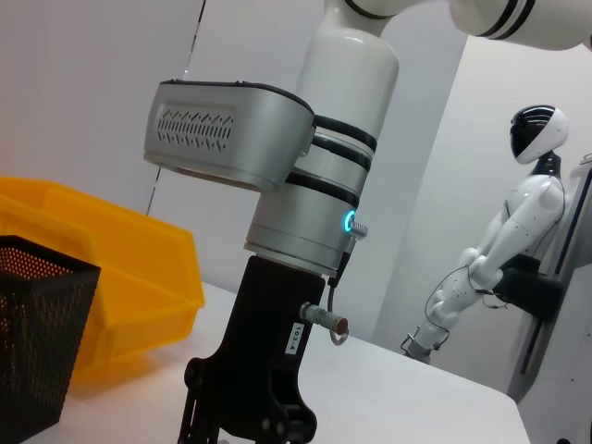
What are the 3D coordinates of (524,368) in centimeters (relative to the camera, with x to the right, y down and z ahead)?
(79.6, 49.2, 193.6)

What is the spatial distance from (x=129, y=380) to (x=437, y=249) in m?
2.175

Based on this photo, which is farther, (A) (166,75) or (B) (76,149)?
(A) (166,75)

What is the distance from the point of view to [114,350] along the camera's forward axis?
429 millimetres

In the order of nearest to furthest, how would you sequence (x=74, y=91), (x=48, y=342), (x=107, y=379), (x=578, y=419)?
(x=48, y=342)
(x=107, y=379)
(x=74, y=91)
(x=578, y=419)

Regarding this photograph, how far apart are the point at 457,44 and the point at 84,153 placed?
21.28 inches

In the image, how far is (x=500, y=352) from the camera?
96.19 inches

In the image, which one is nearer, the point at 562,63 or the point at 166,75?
the point at 166,75

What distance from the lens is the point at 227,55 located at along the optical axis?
34.57 inches

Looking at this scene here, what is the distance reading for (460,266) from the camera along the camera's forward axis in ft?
6.903

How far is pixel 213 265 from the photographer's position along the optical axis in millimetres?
898

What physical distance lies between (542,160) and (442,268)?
0.691m

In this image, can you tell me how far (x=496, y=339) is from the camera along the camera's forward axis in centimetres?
245.0

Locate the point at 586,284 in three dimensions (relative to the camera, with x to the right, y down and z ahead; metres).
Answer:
(0.962, 0.195, 1.844)

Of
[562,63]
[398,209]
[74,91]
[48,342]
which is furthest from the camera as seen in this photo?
[562,63]

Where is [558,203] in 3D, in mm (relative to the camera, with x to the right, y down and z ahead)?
(844, -67, 1791)

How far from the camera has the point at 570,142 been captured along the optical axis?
2389 millimetres

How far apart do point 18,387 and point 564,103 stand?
2.508 metres

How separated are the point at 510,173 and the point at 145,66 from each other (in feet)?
6.544

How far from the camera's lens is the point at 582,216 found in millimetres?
1885

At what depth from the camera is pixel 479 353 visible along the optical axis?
2.476 m

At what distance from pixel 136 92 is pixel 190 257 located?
357 millimetres

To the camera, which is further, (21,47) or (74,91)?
(74,91)
